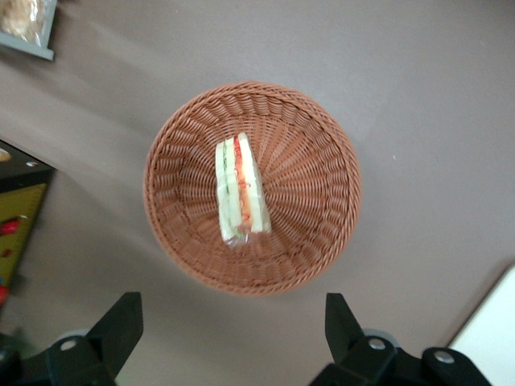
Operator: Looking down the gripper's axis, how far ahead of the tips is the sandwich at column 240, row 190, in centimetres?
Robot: 21.9 centimetres.
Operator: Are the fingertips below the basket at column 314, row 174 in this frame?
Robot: Yes.
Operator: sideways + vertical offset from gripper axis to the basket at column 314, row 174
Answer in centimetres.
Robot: Right by 9.2 centimetres, up by 3.7 centimetres.
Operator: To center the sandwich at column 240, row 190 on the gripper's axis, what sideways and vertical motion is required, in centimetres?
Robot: Left by 1.0 centimetres, up by 2.5 centimetres.
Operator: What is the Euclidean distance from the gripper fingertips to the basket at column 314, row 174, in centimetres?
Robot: 31.0 centimetres.
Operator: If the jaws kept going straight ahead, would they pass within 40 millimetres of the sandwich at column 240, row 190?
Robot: Yes.
